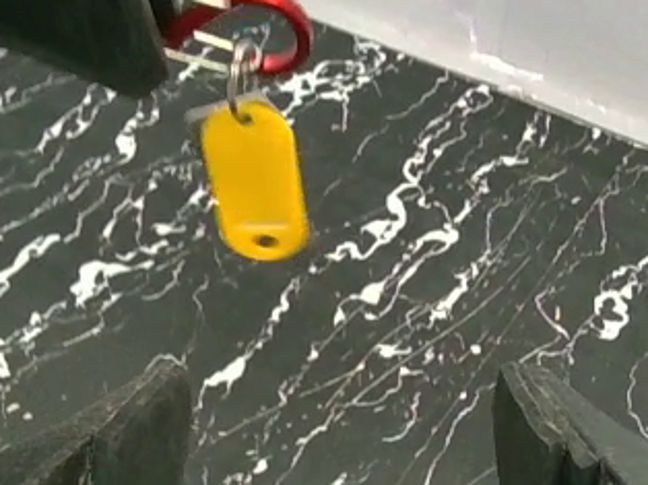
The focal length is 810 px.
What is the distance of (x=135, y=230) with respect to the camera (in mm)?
589

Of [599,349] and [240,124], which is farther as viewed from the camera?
[599,349]

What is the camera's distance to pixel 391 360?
0.505 m

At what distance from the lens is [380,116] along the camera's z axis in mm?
674

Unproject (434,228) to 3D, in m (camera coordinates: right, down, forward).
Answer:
(0.080, -0.010, 0.584)

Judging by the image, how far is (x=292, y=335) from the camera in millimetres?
520

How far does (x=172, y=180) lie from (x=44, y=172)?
0.321ft

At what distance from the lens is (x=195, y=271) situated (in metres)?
0.561

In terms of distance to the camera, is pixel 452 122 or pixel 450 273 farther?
pixel 452 122

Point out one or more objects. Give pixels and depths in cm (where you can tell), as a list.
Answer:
- key (254,180): 20.2 cm
- keyring (267,1)

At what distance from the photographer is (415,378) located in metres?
0.494

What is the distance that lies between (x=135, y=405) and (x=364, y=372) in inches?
15.35

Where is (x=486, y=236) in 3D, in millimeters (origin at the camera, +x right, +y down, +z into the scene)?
(116, -4, 576)

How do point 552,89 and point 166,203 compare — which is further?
point 552,89

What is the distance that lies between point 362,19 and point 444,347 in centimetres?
37.5

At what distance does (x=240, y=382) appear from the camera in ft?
1.627

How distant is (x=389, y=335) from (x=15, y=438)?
230 mm

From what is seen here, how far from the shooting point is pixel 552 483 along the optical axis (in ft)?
0.332
